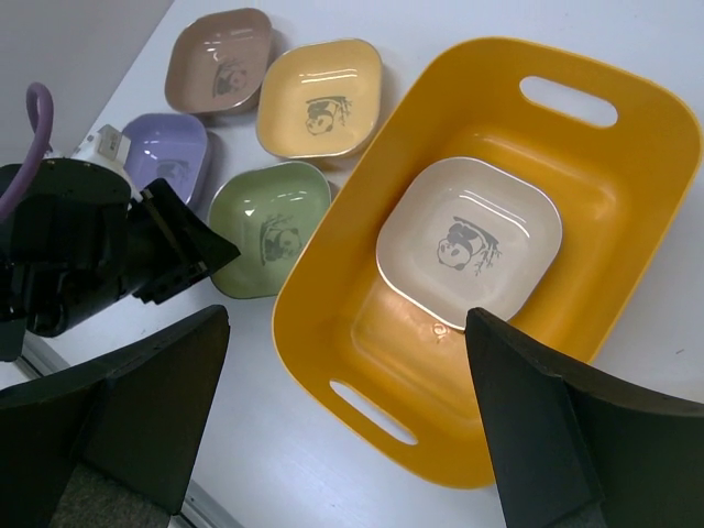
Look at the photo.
The green plate at (267, 209), when compared with the cream plate at (470, 239) in the photo, sits on the left.
Best lateral move for the gripper to clear the yellow bin at (617, 180): left.
